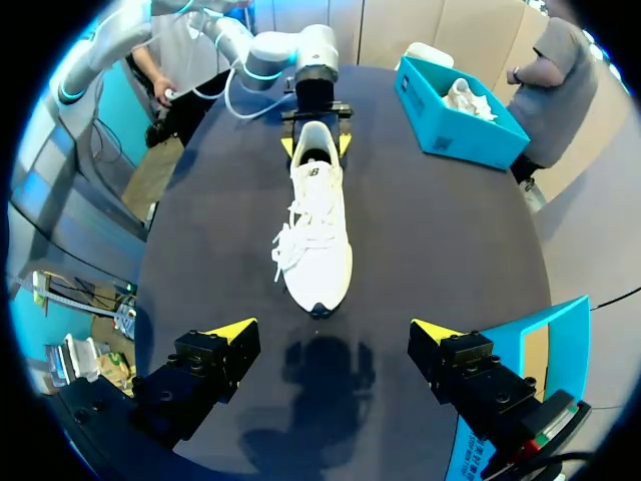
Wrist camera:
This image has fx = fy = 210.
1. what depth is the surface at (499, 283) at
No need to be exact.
Looks like 33 cm.
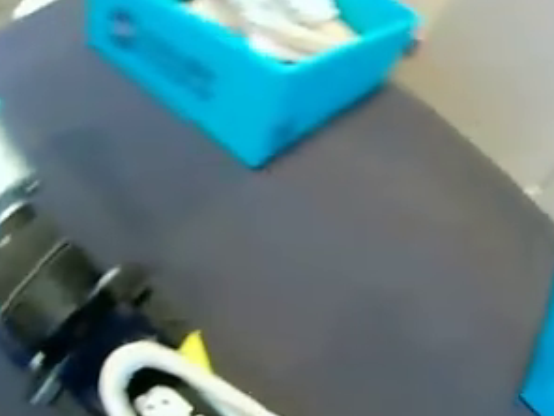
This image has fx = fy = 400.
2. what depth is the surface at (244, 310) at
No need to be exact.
Looks like 36 cm.
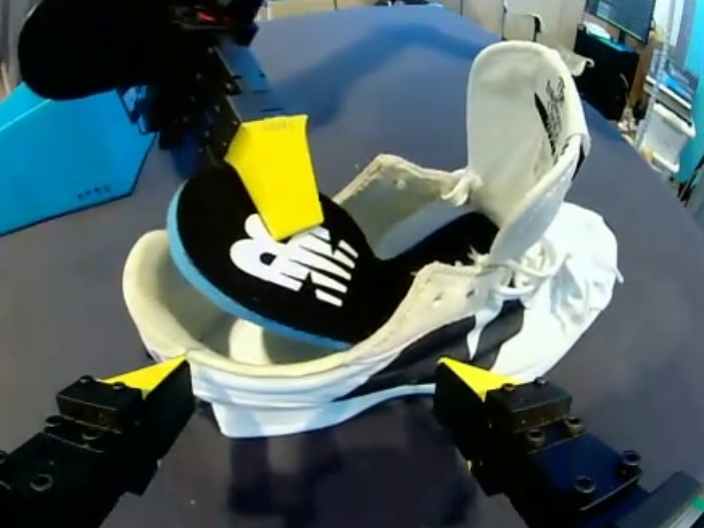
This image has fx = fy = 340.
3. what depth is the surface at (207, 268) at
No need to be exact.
Looks like 9 cm.
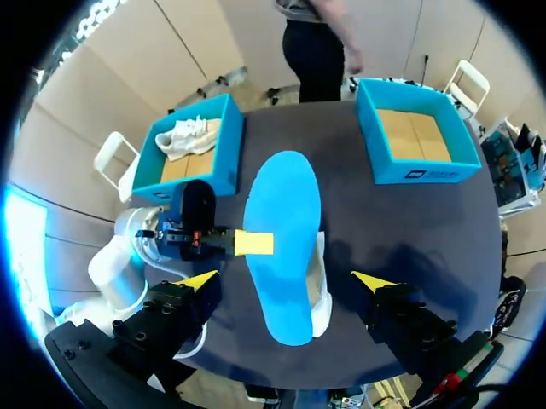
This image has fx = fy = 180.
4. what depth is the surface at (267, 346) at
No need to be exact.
Looks like 41 cm.
